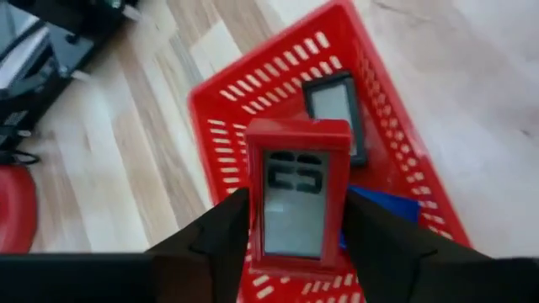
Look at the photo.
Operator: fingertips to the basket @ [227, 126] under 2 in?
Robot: No
